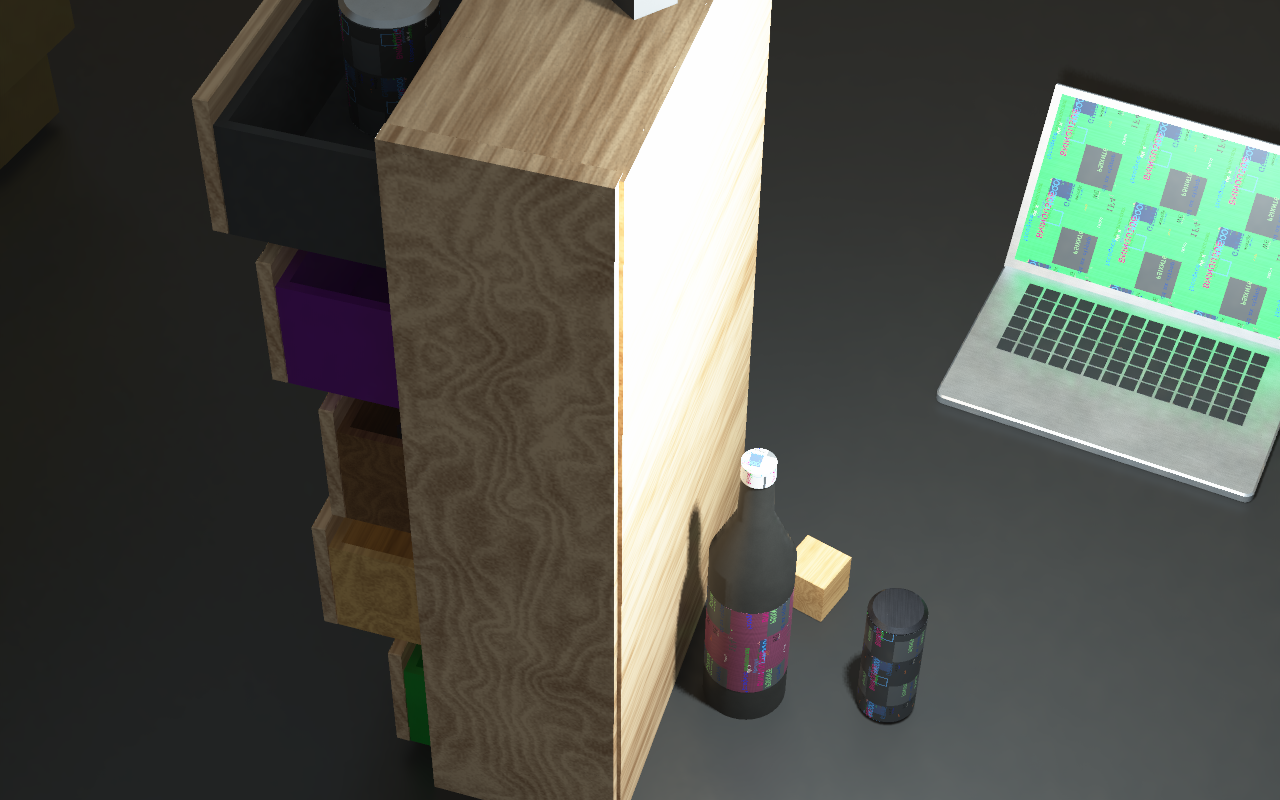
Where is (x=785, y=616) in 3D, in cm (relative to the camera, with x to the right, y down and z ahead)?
(12.7, 18.9, 199.5)

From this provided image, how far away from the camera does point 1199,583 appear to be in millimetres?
2196

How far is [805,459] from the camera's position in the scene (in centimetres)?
230.6

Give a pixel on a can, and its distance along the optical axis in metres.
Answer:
[384, 53], 1.663 metres

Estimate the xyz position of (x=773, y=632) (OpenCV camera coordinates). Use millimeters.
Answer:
(116, 203, 1996)

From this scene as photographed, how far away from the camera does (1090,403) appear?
234.9cm

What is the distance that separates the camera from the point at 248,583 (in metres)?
2.18

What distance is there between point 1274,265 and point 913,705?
66.9cm

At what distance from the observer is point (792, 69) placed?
276.1 centimetres

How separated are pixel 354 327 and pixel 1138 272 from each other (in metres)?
1.07

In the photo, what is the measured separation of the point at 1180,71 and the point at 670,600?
115.1 cm

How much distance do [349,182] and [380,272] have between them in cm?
25.6

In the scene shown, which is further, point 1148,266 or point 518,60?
point 1148,266

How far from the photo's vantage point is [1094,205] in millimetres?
2450

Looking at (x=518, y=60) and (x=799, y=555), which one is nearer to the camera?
(x=518, y=60)

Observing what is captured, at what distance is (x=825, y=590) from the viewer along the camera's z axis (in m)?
2.13

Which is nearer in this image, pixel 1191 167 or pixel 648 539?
pixel 648 539

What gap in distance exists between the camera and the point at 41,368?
2387 millimetres
